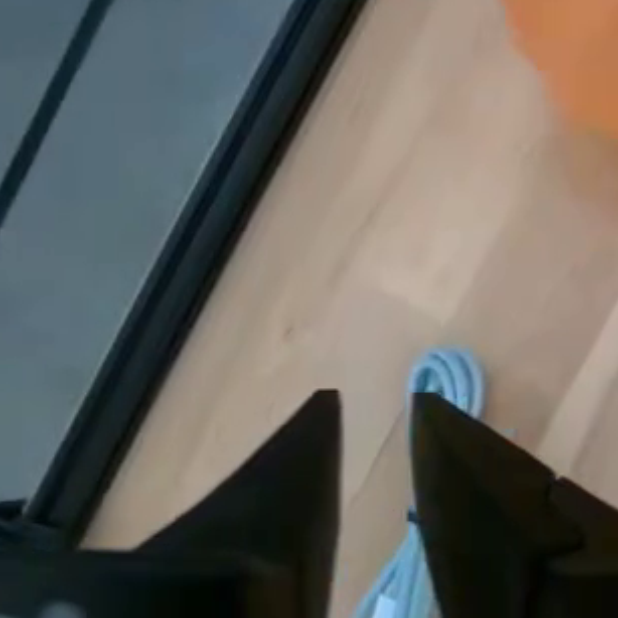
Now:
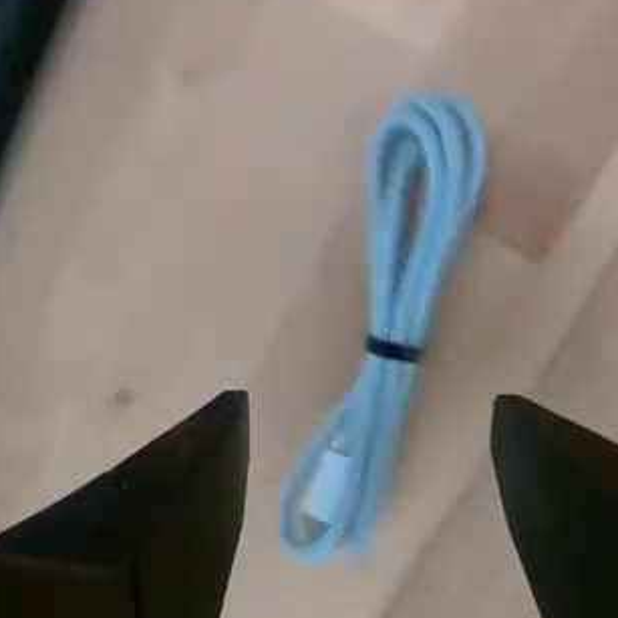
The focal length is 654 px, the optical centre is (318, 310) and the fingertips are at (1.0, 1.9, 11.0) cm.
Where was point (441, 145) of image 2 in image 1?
[453, 382]
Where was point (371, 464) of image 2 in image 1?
[410, 610]
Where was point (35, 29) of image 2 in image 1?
[191, 303]
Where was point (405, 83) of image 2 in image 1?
[431, 339]
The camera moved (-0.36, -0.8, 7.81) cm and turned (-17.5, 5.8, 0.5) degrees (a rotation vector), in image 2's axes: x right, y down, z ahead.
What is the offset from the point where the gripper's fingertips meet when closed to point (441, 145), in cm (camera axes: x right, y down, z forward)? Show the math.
In image 1: (453, 382)
Lens distortion: small
Corrected for the turn = (453, 382) rotated by (17.5, -5.8, -0.5) degrees = (386, 180)
Shift in x = 386 − 441 = -55 px
Pixels from centre = 386 − 318 = 68 px
Depth = (focal length × move right − pixels from centre × move ahead) ÷ shift = (654 × (-0.36) − 68 × 7.81) ÷ (-55) = (-235.44 − 531.08) ÷ (-55) = -766.52 ÷ (-55) = 13.9 cm
Right of the camera = (x − centre x) × depth ÷ focal length = (441 − 318) × 13.9 ÷ 654 = 2.6 cm
Down from the camera = (y − centre y) × depth ÷ focal length = (145 − 310) × 13.9 ÷ 654 = -3.5 cm
Offset = (right, down, depth) − fingertips = (2.6, -3.5, 13.9) − (1.0, 1.9, 11.0) = (1.6, -5.4, 2.9) cm
Would closing now pinch that exact spot? no
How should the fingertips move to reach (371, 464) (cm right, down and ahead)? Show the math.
In image 1: (410, 610)
Lens distortion: small
Corrected for the turn = (410, 610) rotated by (17.5, -5.8, -0.5) degrees = (339, 390)
Shift in y = 390 − 464 = -74 px
Pixels from centre = 390 − 310 = 80 px
Depth = (focal length × move down − pixels from centre × move ahead) ÷ shift = (654 × (-0.8) − 80 × 7.81) ÷ (-74) = (-523.2 − 624.8) ÷ (-74) = -1148 ÷ (-74) = 15.5 cm
Right of the camera = (x − centre x) × depth ÷ focal length = (371 − 318) × 15.5 ÷ 654 = 1.3 cm
Down from the camera = (y − centre y) × depth ÷ focal length = (464 − 310) × 15.5 ÷ 654 = 3.6 cm
Offset = (right, down, depth) − fingertips = (1.3, 3.6, 15.5) − (1.0, 1.9, 11.0) = (0.3, 1.7, 4.5) cm
Would closing now pinch that exact spot? no
